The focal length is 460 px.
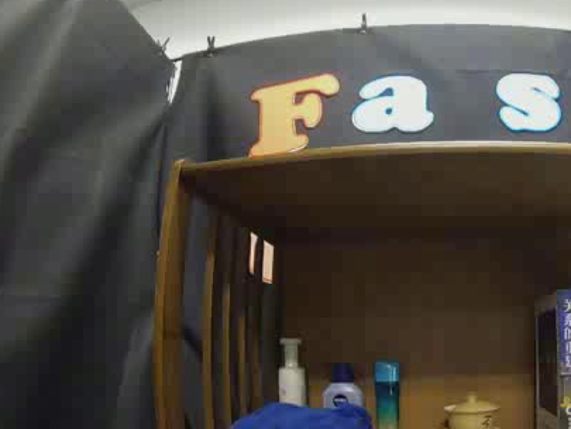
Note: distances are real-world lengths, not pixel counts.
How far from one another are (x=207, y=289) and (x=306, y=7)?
159.9 cm

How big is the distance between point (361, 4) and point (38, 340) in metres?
1.667

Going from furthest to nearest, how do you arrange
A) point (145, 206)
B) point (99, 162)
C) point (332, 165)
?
point (145, 206) > point (99, 162) > point (332, 165)

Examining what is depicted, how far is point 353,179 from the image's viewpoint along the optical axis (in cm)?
56.3

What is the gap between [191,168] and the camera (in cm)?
57.1

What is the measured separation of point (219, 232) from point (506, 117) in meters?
0.982

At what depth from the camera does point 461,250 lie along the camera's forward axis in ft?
2.534

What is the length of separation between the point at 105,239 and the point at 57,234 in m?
0.182

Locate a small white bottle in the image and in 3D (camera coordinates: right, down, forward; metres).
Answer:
[343, 385], at (0.084, 0.310, 0.684)

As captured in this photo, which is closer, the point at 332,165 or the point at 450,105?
the point at 332,165

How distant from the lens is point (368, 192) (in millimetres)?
600

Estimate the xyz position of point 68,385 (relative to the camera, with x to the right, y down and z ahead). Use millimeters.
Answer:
(-543, 398, 936)

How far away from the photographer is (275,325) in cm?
79.3

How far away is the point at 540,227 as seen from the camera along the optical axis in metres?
0.671

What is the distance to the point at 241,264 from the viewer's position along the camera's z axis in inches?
27.65

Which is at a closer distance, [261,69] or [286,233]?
[286,233]

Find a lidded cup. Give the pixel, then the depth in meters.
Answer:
(471,418), 0.562 meters

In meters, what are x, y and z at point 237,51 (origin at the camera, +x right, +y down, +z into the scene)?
(-0.233, -0.739, 1.722)

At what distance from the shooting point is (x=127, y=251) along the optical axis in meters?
1.305
